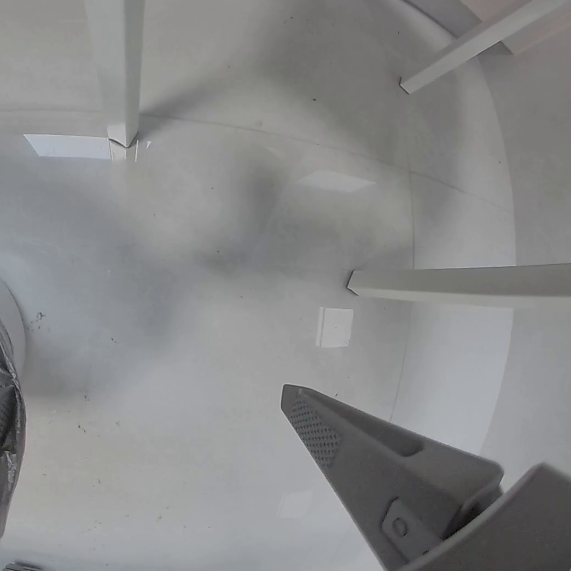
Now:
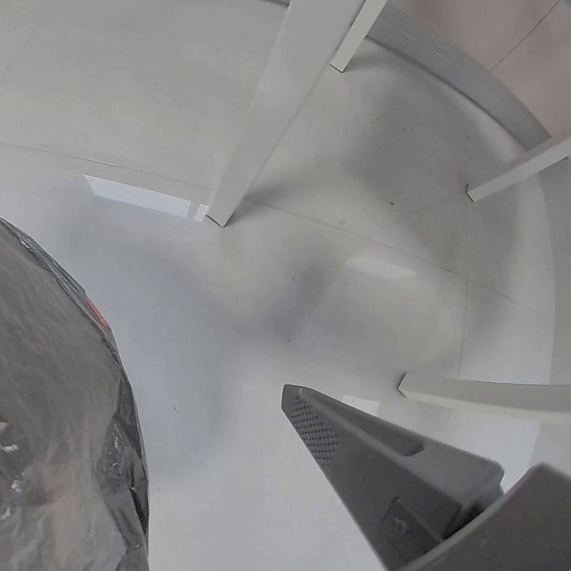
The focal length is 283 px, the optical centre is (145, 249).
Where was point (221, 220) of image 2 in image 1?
[124, 140]
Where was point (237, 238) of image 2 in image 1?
[145, 155]
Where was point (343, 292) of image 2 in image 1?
[269, 194]
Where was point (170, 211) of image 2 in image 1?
[72, 142]
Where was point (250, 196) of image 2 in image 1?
[154, 111]
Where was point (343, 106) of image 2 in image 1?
[251, 9]
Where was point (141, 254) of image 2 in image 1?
[49, 191]
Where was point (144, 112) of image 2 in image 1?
[34, 50]
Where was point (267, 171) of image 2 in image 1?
[170, 83]
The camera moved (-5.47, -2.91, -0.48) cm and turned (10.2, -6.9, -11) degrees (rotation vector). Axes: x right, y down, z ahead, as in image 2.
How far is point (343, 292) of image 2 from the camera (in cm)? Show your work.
Same point in image 1: (269, 194)
Lens distortion: too large to triangulate
Depth ≈ 29.8 cm
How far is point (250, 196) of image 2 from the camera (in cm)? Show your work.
Same point in image 1: (154, 111)
Lens distortion: too large to triangulate
Depth ≈ 32.8 cm
